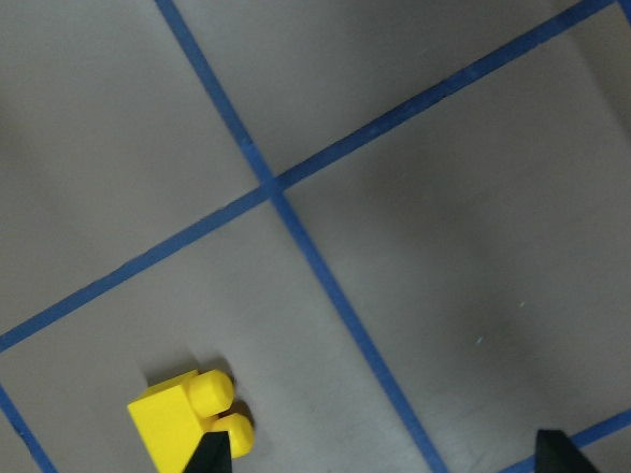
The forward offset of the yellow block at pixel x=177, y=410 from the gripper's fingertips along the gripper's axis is 14 cm.
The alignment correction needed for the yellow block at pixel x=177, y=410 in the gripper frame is 12 cm left and 5 cm down.
